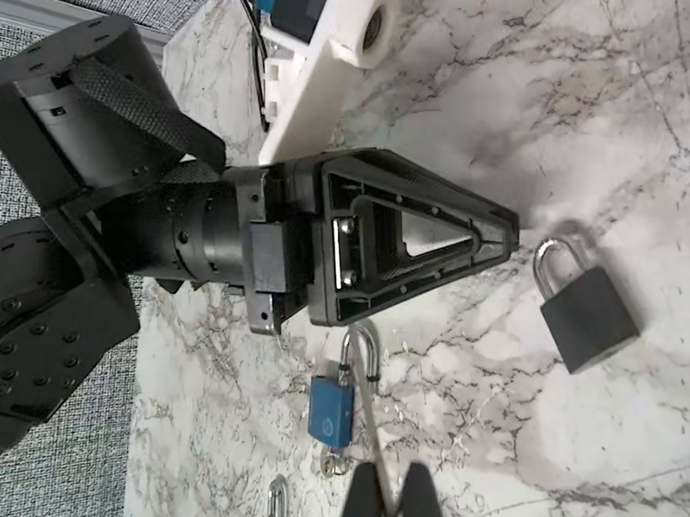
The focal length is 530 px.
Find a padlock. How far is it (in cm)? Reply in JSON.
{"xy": [587, 313], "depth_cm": 20.5}
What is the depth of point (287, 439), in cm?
39.6
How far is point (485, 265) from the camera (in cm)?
22.0
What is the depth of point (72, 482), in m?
0.743
